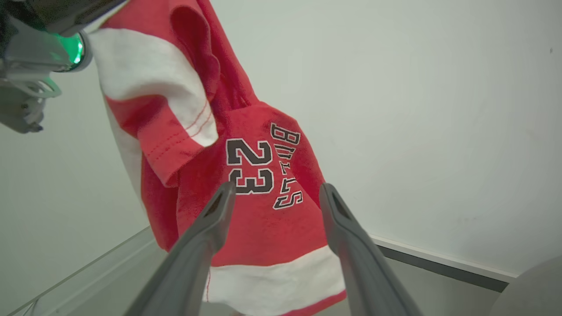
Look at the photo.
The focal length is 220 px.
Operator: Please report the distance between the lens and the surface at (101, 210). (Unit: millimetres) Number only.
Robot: 633
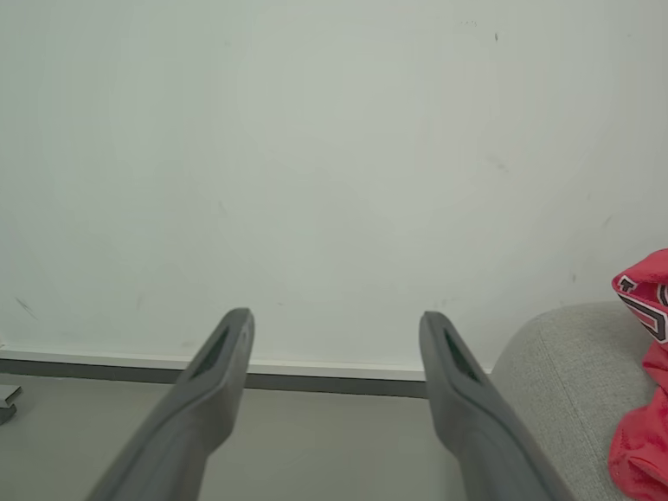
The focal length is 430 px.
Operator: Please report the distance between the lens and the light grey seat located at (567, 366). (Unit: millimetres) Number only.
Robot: 350
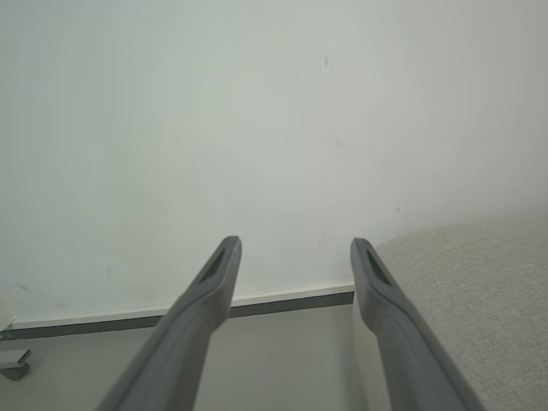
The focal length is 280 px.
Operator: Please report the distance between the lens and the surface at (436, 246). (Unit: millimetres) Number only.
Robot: 342
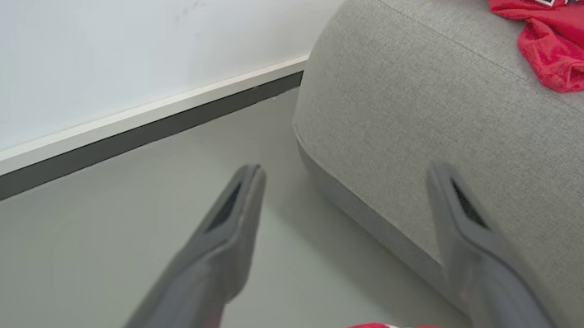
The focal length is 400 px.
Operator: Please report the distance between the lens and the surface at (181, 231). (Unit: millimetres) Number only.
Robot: 540
